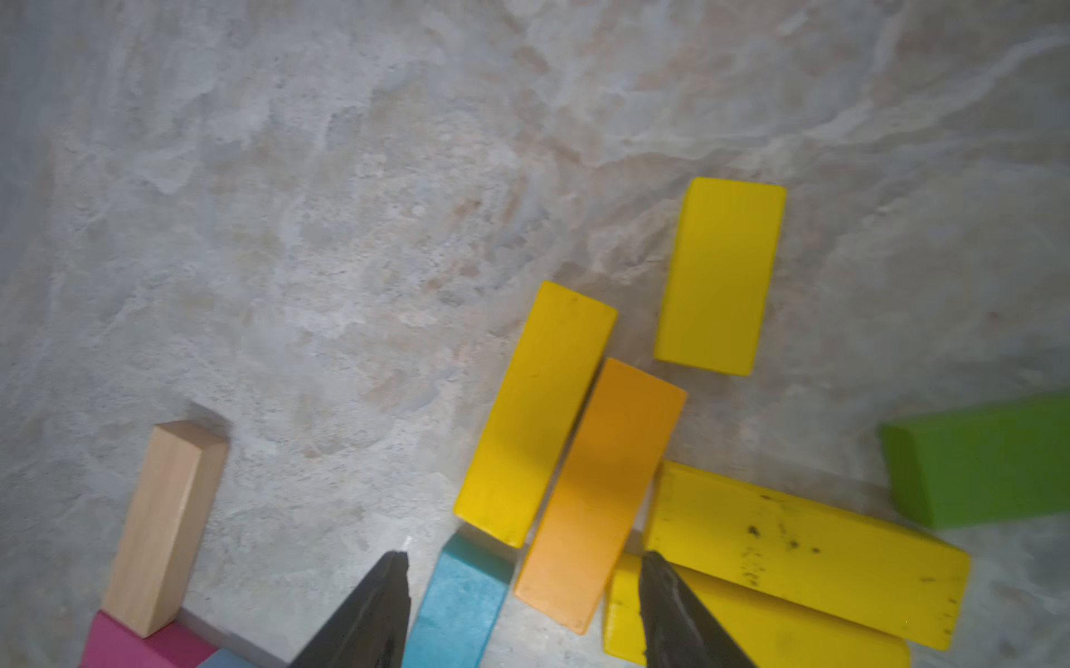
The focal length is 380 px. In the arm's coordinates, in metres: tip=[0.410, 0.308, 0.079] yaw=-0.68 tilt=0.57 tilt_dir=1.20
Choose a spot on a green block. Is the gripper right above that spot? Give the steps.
Green block: pixel (956, 448)
Going straight down, the gripper lands at: (545, 507)
Gap right in the image ≈ 0.128 m
Gap up in the image ≈ 0.025 m
Image right, in the arm's axes = (cos(yaw), sin(yaw)) = (cos(-0.68), sin(-0.68)) = (0.778, -0.629)
Image up, in the arm's axes = (-sin(yaw), cos(yaw)) = (0.629, 0.778)
Move = gap right * image right + gap up * image up = 0.128 * (0.778, -0.629) + 0.025 * (0.629, 0.778) = (0.115, -0.061) m
Target = tip + move = (0.410, 0.308) + (0.115, -0.061) = (0.525, 0.247) m
Distance to move = sqrt(0.115^2 + (-0.061)^2) = 0.130 m
Lined up (within 0.02 m)? 0.130 >= 0.02, so no
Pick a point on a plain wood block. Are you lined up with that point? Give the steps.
Plain wood block: pixel (187, 453)
Going straight down, the gripper lands at: (545, 507)
Gap right in the image ≈ -0.164 m
Gap up in the image ≈ 0.012 m
Image right, in the arm's axes = (cos(yaw), sin(yaw)) = (cos(-0.68), sin(-0.68)) = (0.778, -0.629)
Image up, in the arm's axes = (-sin(yaw), cos(yaw)) = (0.629, 0.778)
Move = gap right * image right + gap up * image up = -0.164 * (0.778, -0.629) + 0.012 * (0.629, 0.778) = (-0.120, 0.112) m
Target = tip + move = (0.410, 0.308) + (-0.120, 0.112) = (0.290, 0.420) m
Distance to move = sqrt((-0.120)^2 + 0.112^2) = 0.164 m
Lined up (within 0.02 m)? 0.164 >= 0.02, so no
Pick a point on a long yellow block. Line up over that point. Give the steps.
Long yellow block: pixel (871, 571)
Going straight down, the gripper lands at: (545, 507)
Gap right in the image ≈ 0.107 m
Gap up in the image ≈ -0.014 m
Image right, in the arm's axes = (cos(yaw), sin(yaw)) = (cos(-0.68), sin(-0.68)) = (0.778, -0.629)
Image up, in the arm's axes = (-sin(yaw), cos(yaw)) = (0.629, 0.778)
Move = gap right * image right + gap up * image up = 0.107 * (0.778, -0.629) + (-0.014) * (0.629, 0.778) = (0.074, -0.078) m
Target = tip + move = (0.410, 0.308) + (0.074, -0.078) = (0.484, 0.230) m
Distance to move = sqrt(0.074^2 + (-0.078)^2) = 0.108 m
Lined up before moving (within 0.02 m)? 0.108 >= 0.02, so no
